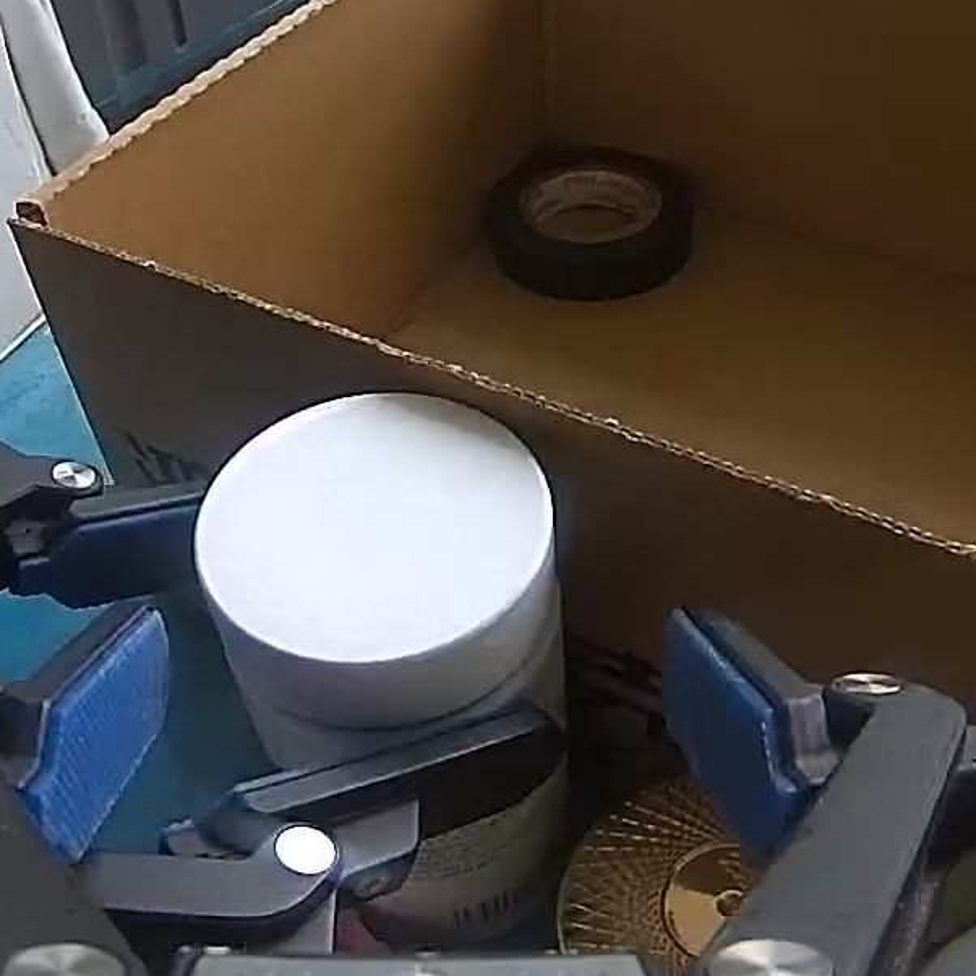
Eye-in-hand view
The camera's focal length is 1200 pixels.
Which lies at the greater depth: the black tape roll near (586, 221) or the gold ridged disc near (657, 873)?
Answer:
the black tape roll
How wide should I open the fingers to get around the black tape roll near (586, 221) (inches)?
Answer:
2.6 in
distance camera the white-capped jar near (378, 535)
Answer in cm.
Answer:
14.4 cm
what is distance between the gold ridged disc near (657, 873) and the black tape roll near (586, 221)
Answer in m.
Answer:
0.236 m
